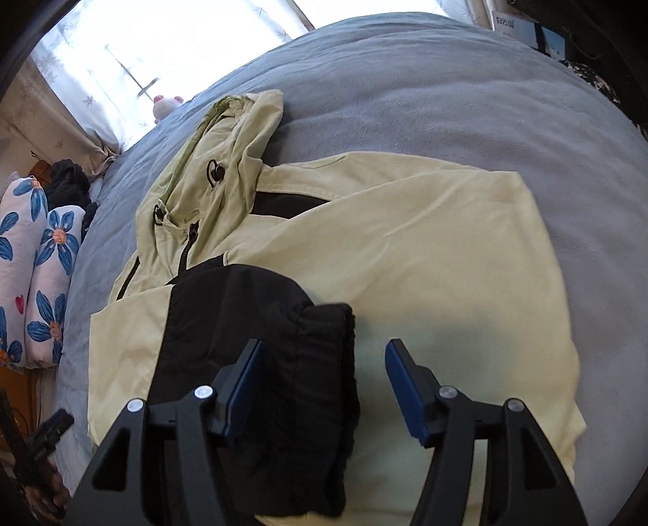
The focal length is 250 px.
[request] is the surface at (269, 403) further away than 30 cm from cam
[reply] nope
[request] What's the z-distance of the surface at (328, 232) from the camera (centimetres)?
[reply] About 17.5 cm.
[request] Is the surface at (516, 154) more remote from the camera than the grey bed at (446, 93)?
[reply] nope
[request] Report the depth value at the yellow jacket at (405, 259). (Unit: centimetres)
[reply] Looks like 14.7 cm.
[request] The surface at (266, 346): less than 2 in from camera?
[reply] nope
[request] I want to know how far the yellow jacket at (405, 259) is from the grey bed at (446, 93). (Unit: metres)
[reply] Around 0.245 m, point to point.
